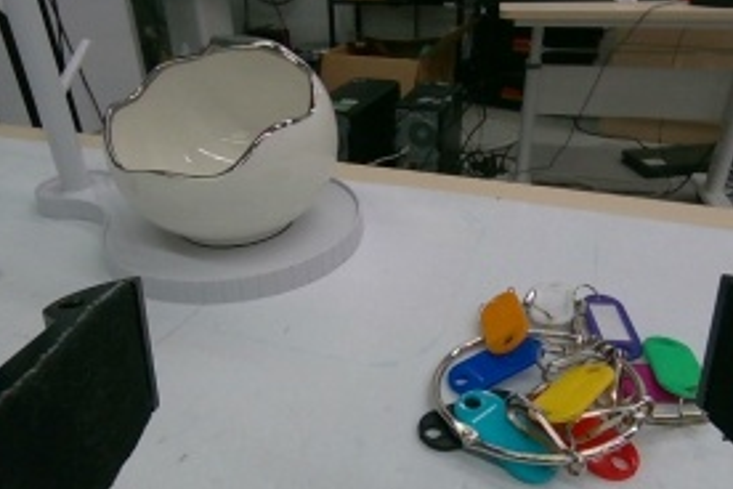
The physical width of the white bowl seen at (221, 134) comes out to 12.4 centimetres.
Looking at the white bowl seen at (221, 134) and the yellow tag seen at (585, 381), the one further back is the white bowl.
